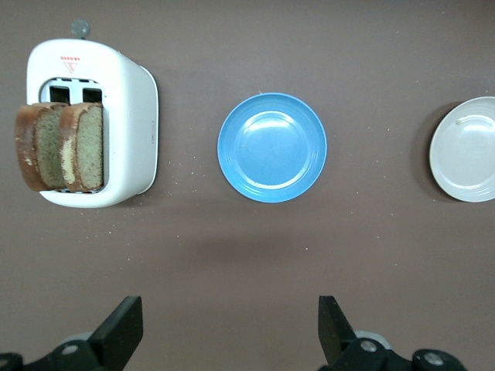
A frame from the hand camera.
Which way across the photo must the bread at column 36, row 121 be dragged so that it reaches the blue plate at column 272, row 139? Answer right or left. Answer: right
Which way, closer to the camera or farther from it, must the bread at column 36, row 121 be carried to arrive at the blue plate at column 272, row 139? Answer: farther
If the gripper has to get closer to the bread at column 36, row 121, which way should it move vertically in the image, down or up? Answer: up
